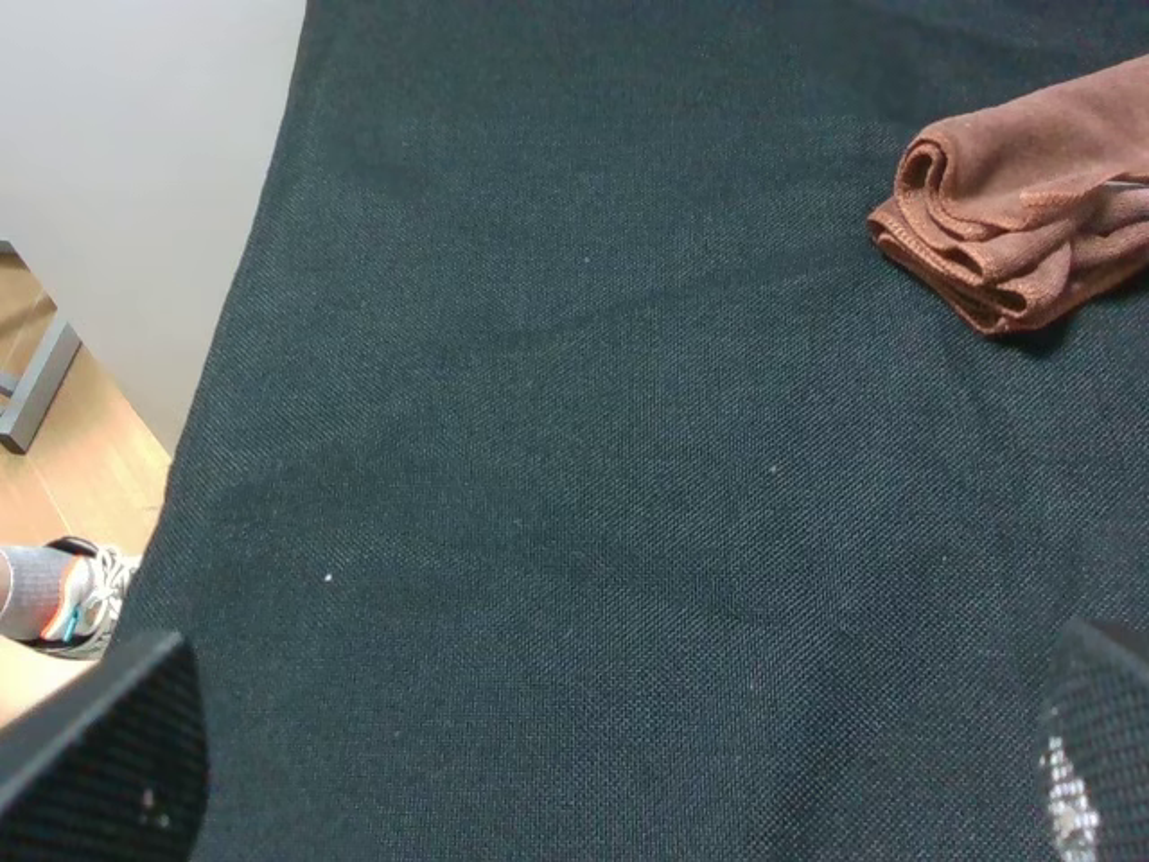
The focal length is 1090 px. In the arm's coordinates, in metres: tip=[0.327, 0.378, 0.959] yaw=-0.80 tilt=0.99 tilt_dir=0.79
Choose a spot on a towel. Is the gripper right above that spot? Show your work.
Towel: at (1017, 218)
Going straight down, the gripper lands: below the picture
Gap right in the picture: about 0.156 m
Gap up in the picture: about 0.253 m
Picture right, in the arm's axes = (cos(yaw), sin(yaw)) = (cos(-0.80), sin(-0.80)) = (0.697, -0.717)
Picture up, in the arm's axes = (-sin(yaw), cos(yaw)) = (0.717, 0.697)
Move = gap right * picture right + gap up * picture up = 0.156 * (0.697, -0.717) + 0.253 * (0.717, 0.697) = (0.290, 0.064) m
Goal = tip + move = (0.327, 0.378) + (0.290, 0.064) = (0.617, 0.442) m
Distance to move = sqrt(0.290^2 + 0.064^2) = 0.297 m
Lined up (within 0.02 m)? 0.297 >= 0.02, so no
